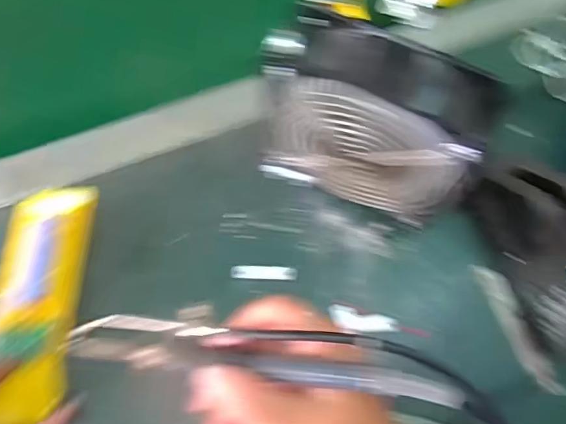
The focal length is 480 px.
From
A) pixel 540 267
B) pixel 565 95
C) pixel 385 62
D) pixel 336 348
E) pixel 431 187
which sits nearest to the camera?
pixel 336 348

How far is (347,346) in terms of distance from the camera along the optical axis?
23.8cm

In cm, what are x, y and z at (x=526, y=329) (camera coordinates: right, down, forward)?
(19.0, 9.1, 36.9)

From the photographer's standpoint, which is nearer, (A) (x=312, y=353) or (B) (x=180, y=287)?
(A) (x=312, y=353)

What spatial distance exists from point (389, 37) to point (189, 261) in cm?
23.7

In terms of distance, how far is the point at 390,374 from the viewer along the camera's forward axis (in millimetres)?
229

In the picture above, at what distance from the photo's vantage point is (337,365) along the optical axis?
0.238 meters

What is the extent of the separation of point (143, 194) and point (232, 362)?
20.7 cm

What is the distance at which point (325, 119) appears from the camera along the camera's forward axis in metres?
0.312

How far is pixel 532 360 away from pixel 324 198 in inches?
8.11

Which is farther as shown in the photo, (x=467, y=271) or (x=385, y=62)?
(x=467, y=271)

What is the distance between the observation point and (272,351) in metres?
0.247

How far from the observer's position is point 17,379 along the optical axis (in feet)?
1.101

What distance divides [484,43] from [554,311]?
0.283 m

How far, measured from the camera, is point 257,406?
0.244 meters

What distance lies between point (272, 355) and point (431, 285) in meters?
0.190

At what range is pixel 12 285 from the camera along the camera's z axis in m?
0.353

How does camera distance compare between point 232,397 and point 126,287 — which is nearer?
point 232,397

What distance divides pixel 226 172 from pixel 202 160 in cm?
2.3

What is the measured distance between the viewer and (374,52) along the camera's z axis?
0.289 metres

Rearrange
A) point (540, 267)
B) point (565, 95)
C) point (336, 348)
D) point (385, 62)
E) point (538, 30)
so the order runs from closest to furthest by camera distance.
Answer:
1. point (336, 348)
2. point (385, 62)
3. point (540, 267)
4. point (565, 95)
5. point (538, 30)

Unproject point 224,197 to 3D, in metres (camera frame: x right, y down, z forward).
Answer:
(-0.049, -0.013, 0.415)

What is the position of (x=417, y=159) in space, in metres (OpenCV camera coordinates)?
(0.087, -0.034, 0.302)
